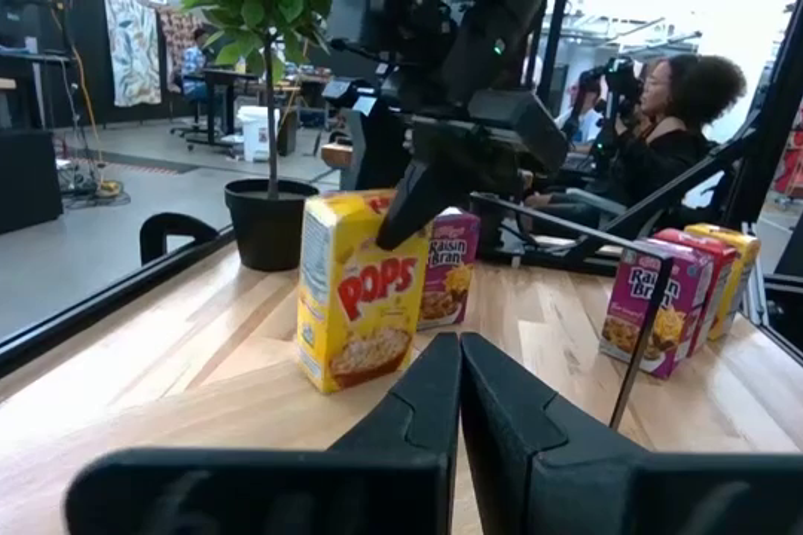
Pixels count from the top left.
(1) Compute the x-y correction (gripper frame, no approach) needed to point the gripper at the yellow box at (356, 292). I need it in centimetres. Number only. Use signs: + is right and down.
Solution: -5.0, 5.9
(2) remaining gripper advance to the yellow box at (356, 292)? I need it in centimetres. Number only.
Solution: 18.1
